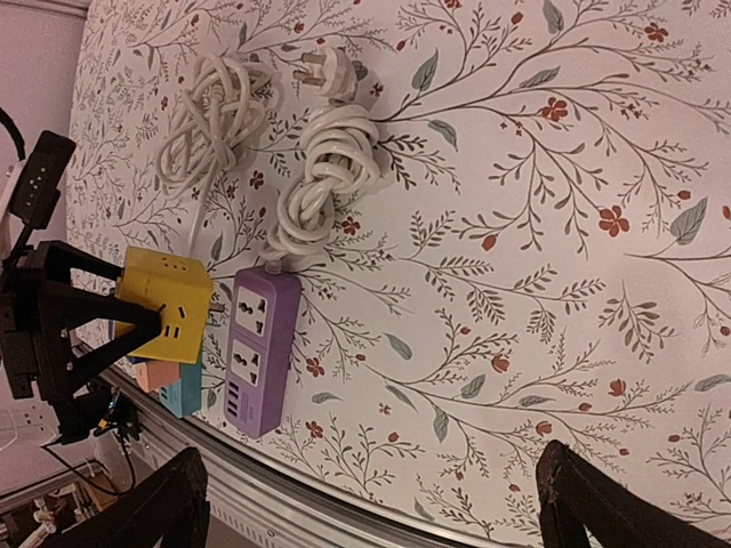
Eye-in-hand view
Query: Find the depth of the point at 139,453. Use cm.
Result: 55.0
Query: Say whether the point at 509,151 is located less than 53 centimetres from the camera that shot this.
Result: Yes
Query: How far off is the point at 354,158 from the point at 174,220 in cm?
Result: 26.3
